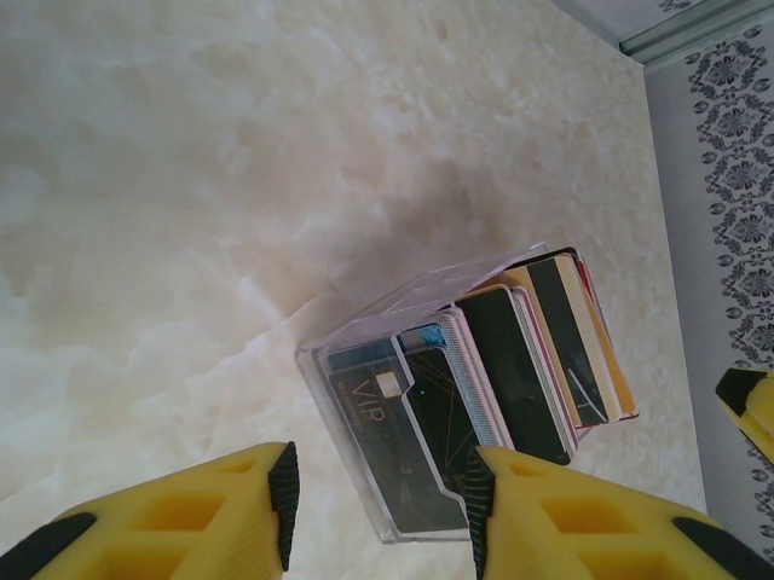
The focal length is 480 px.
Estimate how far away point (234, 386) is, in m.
0.189
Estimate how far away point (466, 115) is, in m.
0.313
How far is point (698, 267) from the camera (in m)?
0.545
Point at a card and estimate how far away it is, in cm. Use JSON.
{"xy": [490, 314], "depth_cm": 20.4}
